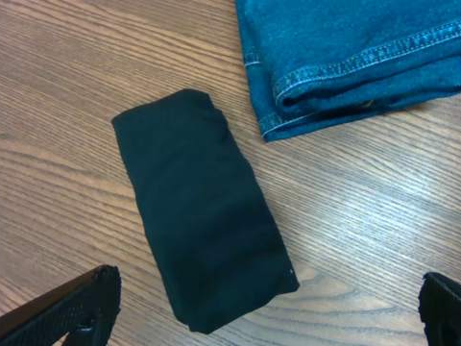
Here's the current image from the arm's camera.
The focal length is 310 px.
Q: How far laterally do the gripper fingers have to travel to be aligned with the blue cloth at (350, 59)?
A: right 0.057 meters
Q: Estimate the distance between the fingertips and the black cloth at (215, 241).
A: 0.149 meters
Q: How much more forward travel do the fingers need to be level with the blue cloth at (350, 59)?
A: 0.159 meters
Q: Report the blue cloth at (350, 59)'s offset above or below the gripper's aim line in the tool frame.
A: up 0.048 meters
